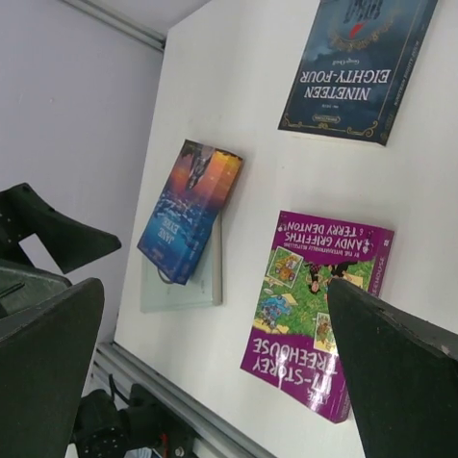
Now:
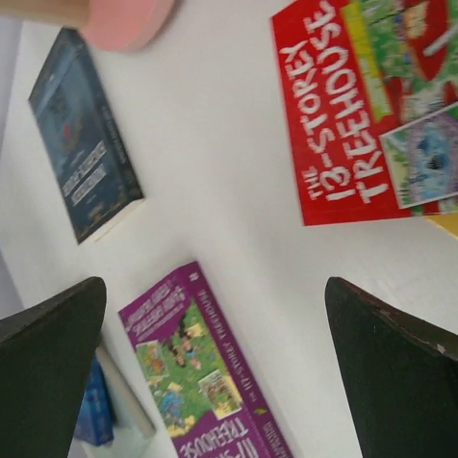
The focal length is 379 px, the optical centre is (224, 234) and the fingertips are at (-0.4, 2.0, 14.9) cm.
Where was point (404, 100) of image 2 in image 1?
out of view
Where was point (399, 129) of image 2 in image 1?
out of view
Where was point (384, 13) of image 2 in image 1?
out of view
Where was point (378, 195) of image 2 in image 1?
out of view
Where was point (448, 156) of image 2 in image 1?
out of view
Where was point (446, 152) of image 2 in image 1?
out of view
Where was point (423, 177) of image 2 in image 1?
out of view
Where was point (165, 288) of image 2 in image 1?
[351, 230]
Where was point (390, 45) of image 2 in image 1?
out of view
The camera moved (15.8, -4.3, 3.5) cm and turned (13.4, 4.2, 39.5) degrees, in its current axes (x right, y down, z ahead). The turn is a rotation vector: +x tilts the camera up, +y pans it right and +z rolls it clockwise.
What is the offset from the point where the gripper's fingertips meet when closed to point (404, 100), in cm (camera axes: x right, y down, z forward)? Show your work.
Match in image 1: out of view, so can't triangulate
Depth by eye ≈ 17.8 cm
Right of the camera ≈ 8.6 cm
Down from the camera ≈ -6.4 cm
From the fingertips = (right, down, depth) − fingertips = (8.6, -6.4, 17.8) − (-0.4, 2.0, 14.9) = (9.0, -8.4, 2.9) cm
Between the fingers? no
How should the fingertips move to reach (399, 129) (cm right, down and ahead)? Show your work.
Match in image 1: out of view, so can't triangulate
Depth by eye ≈ 18.1 cm
Right of the camera ≈ 8.5 cm
Down from the camera ≈ -5.1 cm
From the fingertips = (right, down, depth) − fingertips = (8.5, -5.1, 18.1) − (-0.4, 2.0, 14.9) = (8.9, -7.1, 3.2) cm
Between the fingers? no
